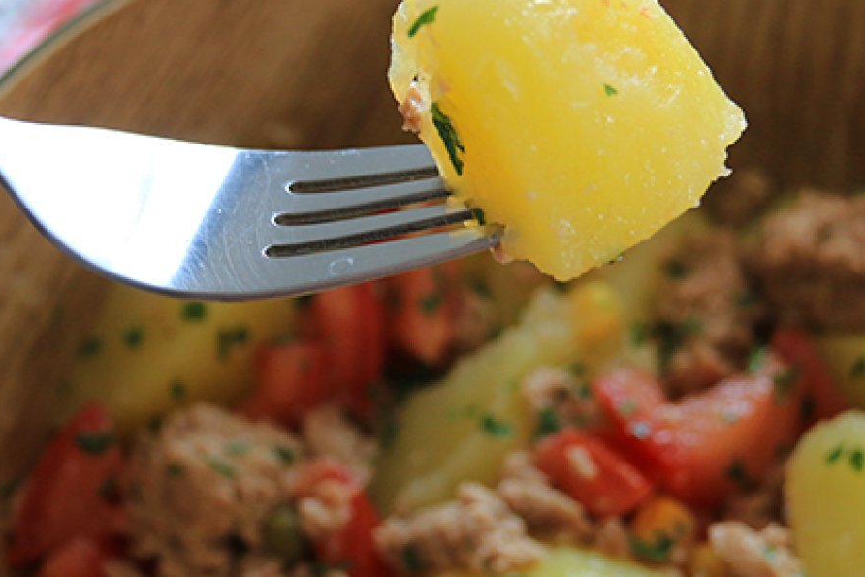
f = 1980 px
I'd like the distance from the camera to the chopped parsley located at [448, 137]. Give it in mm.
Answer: 256 mm
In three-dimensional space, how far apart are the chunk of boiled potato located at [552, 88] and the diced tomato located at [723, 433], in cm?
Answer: 9.7 cm
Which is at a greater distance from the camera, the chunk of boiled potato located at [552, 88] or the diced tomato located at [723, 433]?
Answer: The diced tomato
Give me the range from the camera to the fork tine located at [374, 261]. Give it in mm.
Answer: 261 mm
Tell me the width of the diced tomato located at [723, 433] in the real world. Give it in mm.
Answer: 17 mm
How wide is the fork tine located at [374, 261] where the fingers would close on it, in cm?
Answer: 0.4 cm
